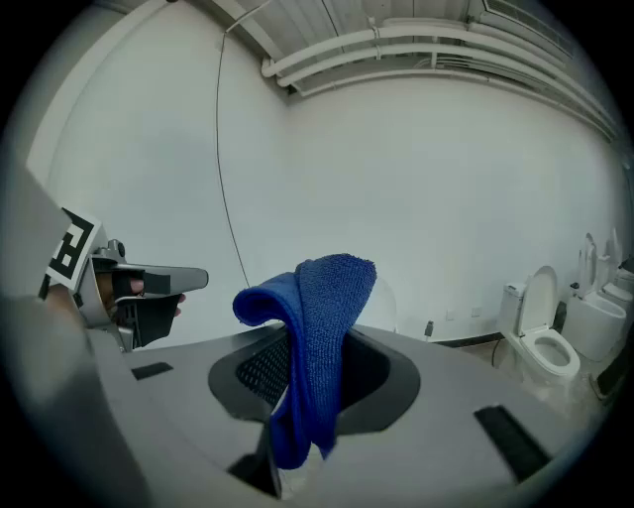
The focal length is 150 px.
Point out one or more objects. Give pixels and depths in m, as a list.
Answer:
- blue cloth (318, 337): 0.085 m

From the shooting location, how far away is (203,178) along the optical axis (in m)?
0.54

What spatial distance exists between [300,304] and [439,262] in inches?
51.43

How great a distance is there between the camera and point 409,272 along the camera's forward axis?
1.07 m

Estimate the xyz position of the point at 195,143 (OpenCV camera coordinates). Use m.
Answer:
(-0.546, -0.485, 0.470)

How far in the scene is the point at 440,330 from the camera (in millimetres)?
1017

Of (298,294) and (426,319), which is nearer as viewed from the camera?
(298,294)

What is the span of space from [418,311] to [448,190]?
3.292 ft

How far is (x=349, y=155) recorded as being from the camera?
3.658ft

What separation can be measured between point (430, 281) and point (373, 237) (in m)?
0.58

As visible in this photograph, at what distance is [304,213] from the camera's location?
1311 mm

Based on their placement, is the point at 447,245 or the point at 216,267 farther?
the point at 447,245

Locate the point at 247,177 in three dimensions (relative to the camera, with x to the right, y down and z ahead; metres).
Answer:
(-0.422, -0.446, 0.797)

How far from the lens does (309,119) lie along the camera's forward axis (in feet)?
3.87

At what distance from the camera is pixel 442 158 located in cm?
85.6

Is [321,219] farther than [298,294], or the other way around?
[321,219]

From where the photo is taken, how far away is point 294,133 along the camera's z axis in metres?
1.25

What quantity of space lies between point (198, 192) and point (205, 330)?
1.945ft
